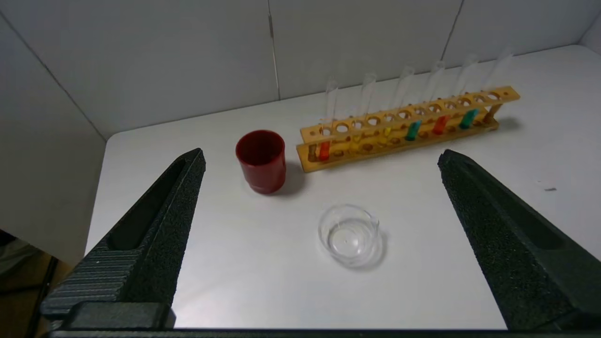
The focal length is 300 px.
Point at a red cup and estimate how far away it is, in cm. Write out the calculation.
Pixel: (259, 147)
Edges: (258, 130), (262, 193)
Size in the image = √((262 - 258)² + (193 - 130)²) = 63 px
True size ≈ 11.1 cm
Distance from the camera = focal length · true size / size in the image = 300 · 11.1 / 63 = 52.9 cm
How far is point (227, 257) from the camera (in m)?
0.478
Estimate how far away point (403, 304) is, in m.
0.422
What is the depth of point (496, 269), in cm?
8.6
